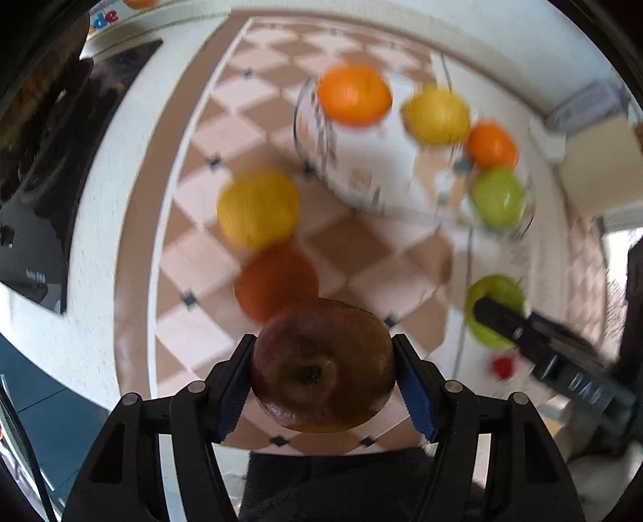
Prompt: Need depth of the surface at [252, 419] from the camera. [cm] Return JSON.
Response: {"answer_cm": 17.7}

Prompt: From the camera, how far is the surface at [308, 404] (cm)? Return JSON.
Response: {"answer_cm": 8.0}

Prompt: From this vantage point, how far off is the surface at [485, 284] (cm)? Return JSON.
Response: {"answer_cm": 16.7}

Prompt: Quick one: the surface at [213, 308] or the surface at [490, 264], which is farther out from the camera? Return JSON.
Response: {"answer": "surface at [490, 264]"}

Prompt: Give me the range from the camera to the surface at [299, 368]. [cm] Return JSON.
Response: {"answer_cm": 8.3}

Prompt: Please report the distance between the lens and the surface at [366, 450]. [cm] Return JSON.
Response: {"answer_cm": 19.1}

